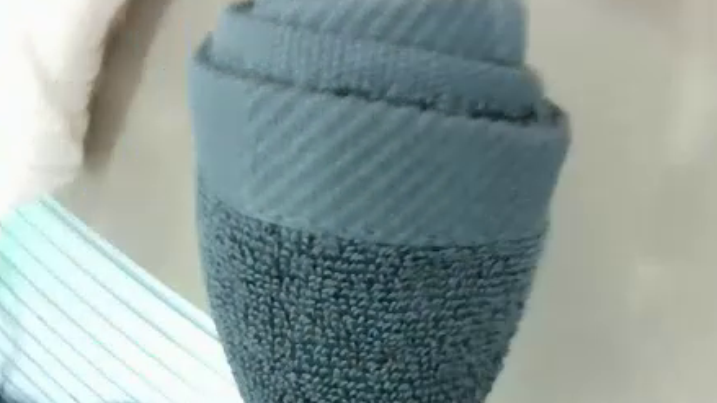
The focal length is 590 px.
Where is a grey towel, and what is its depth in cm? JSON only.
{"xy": [382, 141], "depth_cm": 7.5}
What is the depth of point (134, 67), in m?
0.277
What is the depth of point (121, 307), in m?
0.502
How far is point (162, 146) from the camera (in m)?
0.283
